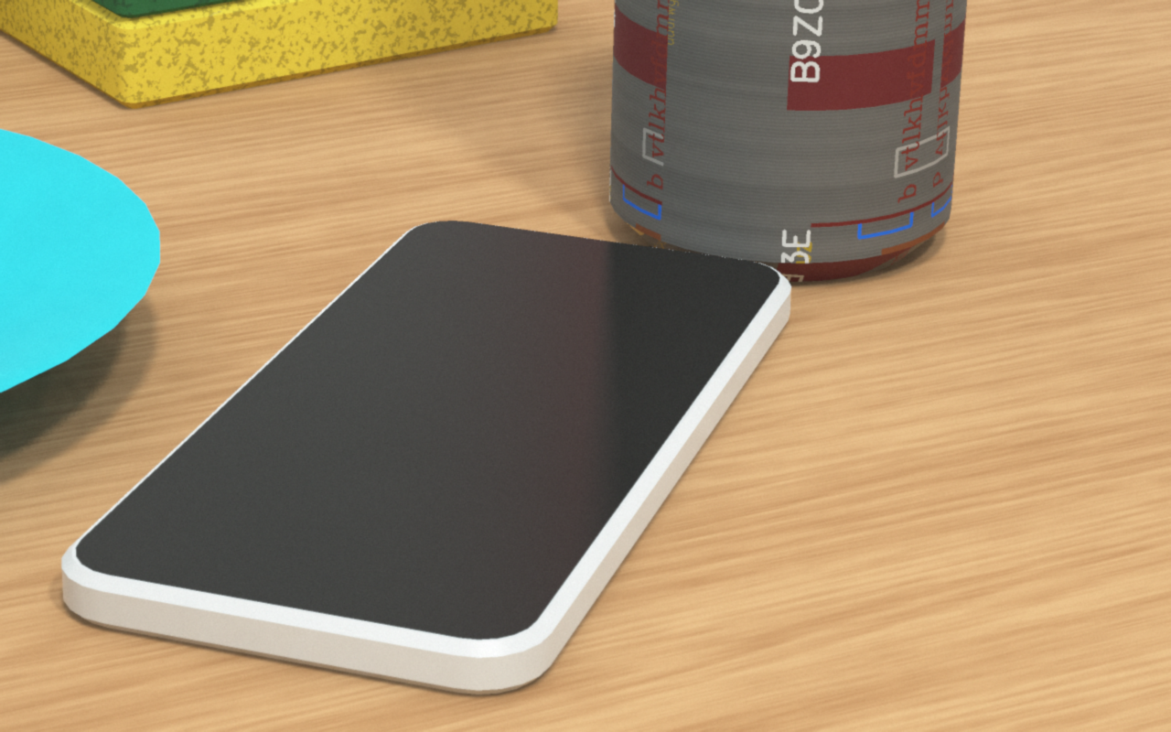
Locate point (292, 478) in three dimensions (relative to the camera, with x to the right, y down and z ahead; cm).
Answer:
(-4.3, 1.6, 44.4)

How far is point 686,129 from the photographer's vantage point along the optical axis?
1.735ft

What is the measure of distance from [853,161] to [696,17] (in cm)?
3.7

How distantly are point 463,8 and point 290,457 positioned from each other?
22.4cm

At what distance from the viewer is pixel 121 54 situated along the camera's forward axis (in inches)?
24.10

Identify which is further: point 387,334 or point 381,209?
point 381,209

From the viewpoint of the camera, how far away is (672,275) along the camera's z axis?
52.0cm

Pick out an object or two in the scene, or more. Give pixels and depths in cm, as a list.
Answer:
- phone [438, 459]: 45.0 cm

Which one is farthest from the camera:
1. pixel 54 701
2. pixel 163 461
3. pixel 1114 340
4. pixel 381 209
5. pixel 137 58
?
pixel 137 58

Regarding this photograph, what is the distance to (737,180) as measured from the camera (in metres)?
0.528

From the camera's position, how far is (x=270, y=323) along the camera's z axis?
518 mm

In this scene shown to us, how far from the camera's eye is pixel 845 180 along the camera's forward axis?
527 mm

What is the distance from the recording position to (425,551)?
16.66 inches

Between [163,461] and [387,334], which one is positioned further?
[387,334]

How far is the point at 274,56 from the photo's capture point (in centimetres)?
63.1

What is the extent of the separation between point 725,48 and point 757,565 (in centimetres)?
11.5

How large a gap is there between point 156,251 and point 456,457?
74 mm

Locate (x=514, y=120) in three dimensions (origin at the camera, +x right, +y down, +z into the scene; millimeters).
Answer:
(-14, -50, 617)
